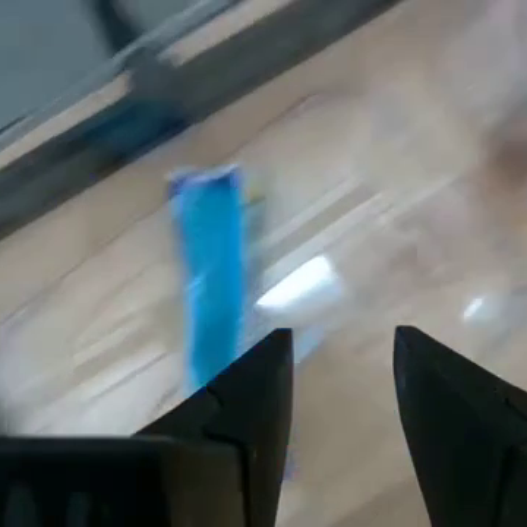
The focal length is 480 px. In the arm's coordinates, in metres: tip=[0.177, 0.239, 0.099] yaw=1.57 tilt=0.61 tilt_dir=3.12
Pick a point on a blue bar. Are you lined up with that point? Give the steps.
Blue bar: pixel (211, 275)
Going straight down, the gripper lands at: (323, 372)
Error right in the picture ≈ -0.052 m
Error up in the picture ≈ 0.043 m
Picture right, in the arm's axes = (cos(yaw), sin(yaw)) = (cos(1.57), sin(1.57)) = (0.001, 1.000)
Picture up, in the arm's axes = (-sin(yaw), cos(yaw)) = (-1.000, 0.001)
Move = error right * picture right + error up * picture up = -0.052 * (0.001, 1.000) + 0.043 * (-1.000, 0.001) = (-0.043, -0.052) m
Target = tip + move = (0.177, 0.239) + (-0.043, -0.052) = (0.134, 0.187) m
Distance to move = sqrt((-0.043)^2 + (-0.052)^2) = 0.067 m
Lined up (within 0.02 m)? 0.067 >= 0.02, so no
